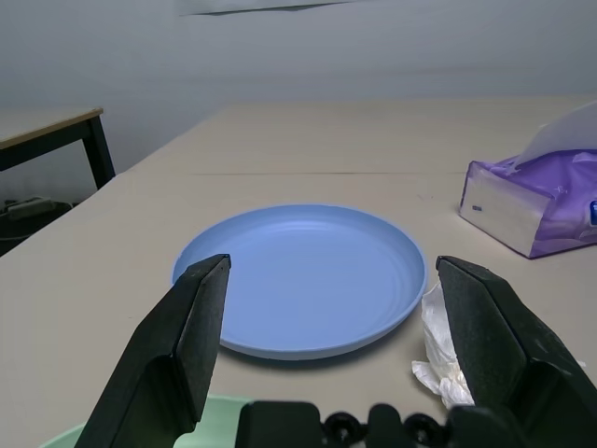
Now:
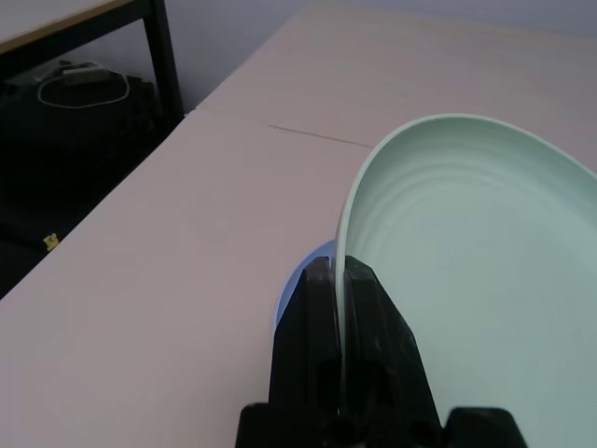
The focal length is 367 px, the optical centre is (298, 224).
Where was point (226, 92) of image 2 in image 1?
[150, 162]
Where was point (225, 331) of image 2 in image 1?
[136, 297]
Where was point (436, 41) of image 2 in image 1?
[329, 114]
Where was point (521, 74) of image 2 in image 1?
[397, 122]
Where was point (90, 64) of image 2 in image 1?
[35, 199]
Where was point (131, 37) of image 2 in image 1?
[77, 169]
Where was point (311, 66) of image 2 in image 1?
[225, 139]
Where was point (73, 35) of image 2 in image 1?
[14, 153]
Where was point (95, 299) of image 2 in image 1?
[11, 297]
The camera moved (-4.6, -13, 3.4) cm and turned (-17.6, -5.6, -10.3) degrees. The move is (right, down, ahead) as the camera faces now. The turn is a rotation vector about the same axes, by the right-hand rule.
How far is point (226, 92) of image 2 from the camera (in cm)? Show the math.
Match in image 1: (150, 162)
Lens distortion: small
Corrected for the turn = (150, 162) rotated by (17.6, 5.6, 10.3) degrees = (201, 15)
Parallax in y = 15 - 92 = -77 px
Pixels from centre = 15 - 224 = -209 px
Depth = (focal length * move down - pixels from centre * move ahead) / parallax = (367 * (-13) - (-209) * 3.4) / (-77) = (-4771 - (-710.6)) / (-77) = -4060.4 / (-77) = 52.7 cm
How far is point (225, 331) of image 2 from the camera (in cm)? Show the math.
Match in image 1: (136, 297)
Lens distortion: small
Corrected for the turn = (136, 297) rotated by (17.6, 5.6, 10.3) degrees = (178, 157)
Parallax in y = 157 - 331 = -174 px
Pixels from centre = 157 - 224 = -67 px
Depth = (focal length * move down - pixels from centre * move ahead) / parallax = (367 * (-13) - (-67) * 3.4) / (-174) = (-4771 - (-227.8)) / (-174) = -4543.2 / (-174) = 26.1 cm
